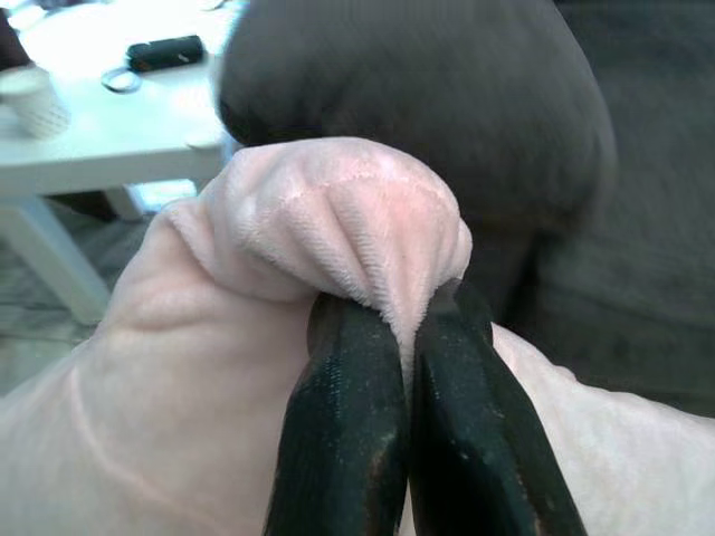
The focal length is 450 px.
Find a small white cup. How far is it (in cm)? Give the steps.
Pixel: (35, 102)
Endpoints: (14, 111), (54, 89)
Size in the image = √((54 − 14)² + (111 − 89)²) = 46 px
True size ≈ 5.9 cm
Depth = focal length × true size ÷ size in the image = 450 × 5.9 ÷ 46 = 57.7 cm
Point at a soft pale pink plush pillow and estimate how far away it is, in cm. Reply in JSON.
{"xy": [280, 257], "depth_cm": 7.8}
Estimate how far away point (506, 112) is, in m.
0.24
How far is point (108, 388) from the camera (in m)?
0.12
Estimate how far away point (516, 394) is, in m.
0.06
